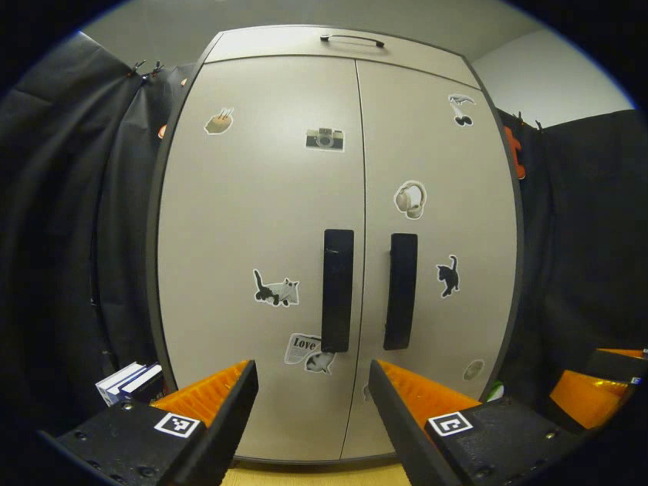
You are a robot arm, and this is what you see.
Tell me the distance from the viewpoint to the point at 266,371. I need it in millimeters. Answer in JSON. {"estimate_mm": 228}
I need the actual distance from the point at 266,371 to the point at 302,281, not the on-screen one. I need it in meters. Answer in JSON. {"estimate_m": 0.121}
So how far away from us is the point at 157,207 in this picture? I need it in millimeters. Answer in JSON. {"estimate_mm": 216}
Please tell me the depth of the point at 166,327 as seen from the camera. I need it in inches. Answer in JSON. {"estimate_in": 8.5}
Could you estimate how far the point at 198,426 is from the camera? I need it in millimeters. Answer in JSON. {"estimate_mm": 54}
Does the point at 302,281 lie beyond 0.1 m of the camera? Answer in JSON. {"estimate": true}
